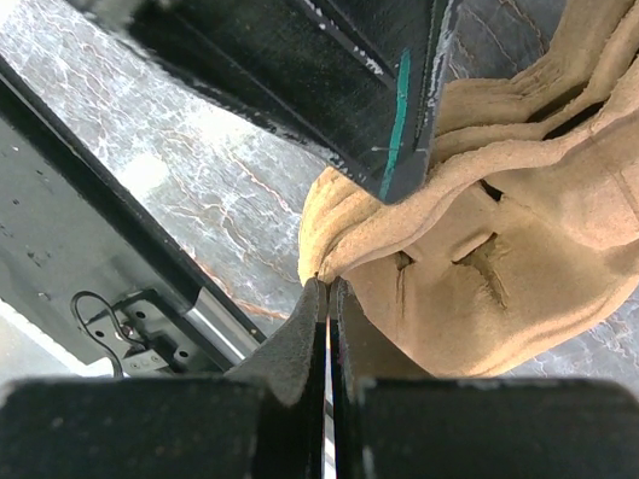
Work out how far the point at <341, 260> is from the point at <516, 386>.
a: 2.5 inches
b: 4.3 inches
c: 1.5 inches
b
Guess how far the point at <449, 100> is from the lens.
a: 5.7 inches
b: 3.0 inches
a
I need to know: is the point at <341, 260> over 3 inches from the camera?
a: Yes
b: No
a
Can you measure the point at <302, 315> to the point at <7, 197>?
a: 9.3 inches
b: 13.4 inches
a
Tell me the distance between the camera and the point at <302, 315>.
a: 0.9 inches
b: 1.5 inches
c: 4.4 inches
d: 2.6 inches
c
